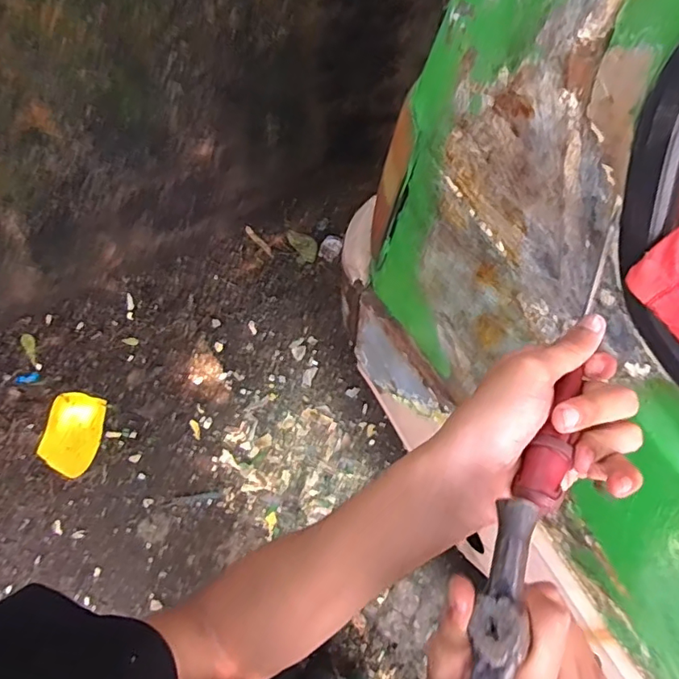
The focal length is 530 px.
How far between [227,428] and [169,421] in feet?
0.506

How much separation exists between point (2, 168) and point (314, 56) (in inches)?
31.93

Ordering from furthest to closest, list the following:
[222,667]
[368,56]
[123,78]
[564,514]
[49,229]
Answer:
[368,56] > [49,229] > [123,78] > [564,514] > [222,667]

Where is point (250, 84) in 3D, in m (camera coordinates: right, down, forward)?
(-0.227, -0.650, 1.343)

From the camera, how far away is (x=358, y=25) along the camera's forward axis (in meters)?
1.411

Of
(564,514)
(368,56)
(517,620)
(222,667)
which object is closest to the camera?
(517,620)

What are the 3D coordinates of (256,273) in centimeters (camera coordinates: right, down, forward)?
(-26.3, -20.7, 165.9)

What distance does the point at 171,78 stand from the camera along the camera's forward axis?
3.923ft

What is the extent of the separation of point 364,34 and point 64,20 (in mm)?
781

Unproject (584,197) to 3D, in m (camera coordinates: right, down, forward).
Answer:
(0.181, -0.105, 0.390)

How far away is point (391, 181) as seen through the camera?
1.970 ft

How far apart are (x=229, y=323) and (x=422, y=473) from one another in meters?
1.338

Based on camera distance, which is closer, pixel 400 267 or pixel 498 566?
pixel 498 566

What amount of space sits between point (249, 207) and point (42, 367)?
754 mm

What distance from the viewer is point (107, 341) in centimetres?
148.6

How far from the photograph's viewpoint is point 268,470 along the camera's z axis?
1400 millimetres

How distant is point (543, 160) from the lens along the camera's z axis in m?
0.398

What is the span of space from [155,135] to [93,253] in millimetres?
370

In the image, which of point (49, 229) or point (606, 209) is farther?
point (49, 229)

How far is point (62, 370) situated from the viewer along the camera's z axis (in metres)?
1.432

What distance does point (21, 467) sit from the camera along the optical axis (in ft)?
4.347

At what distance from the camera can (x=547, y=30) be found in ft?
1.161

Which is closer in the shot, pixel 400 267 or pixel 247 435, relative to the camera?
pixel 400 267
